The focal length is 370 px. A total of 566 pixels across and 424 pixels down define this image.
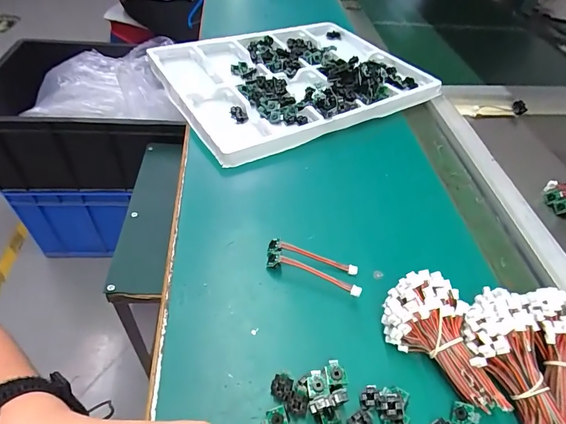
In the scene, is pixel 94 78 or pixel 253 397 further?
pixel 94 78

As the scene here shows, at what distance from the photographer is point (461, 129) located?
513 millimetres

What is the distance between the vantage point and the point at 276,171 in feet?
1.48

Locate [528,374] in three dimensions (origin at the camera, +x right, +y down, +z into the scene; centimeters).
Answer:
(17.5, 11.6, 26.7)

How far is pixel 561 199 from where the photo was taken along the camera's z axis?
43.3 cm

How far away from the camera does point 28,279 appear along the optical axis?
1.24 metres

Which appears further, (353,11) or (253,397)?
(353,11)

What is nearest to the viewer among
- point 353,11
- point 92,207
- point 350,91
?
point 350,91

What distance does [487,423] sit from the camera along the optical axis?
0.877 feet

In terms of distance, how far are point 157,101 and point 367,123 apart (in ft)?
1.82

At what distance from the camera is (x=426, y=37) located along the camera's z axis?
1166 mm

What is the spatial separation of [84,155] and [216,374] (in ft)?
2.65

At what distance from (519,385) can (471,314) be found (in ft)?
0.18

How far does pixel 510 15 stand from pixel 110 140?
3.691 feet

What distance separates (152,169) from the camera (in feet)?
2.94

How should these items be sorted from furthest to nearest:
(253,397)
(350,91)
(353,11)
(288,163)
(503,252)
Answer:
1. (353,11)
2. (350,91)
3. (288,163)
4. (503,252)
5. (253,397)

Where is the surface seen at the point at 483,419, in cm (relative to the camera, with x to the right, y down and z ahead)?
(14.4, 15.0, 26.8)

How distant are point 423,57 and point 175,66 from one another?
3.088 ft

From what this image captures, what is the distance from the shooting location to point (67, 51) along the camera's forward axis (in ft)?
3.69

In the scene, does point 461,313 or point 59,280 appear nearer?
point 461,313

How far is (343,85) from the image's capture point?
556mm

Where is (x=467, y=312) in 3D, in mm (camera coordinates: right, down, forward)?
(140, 76, 283)

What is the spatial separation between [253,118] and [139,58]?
1.833 ft
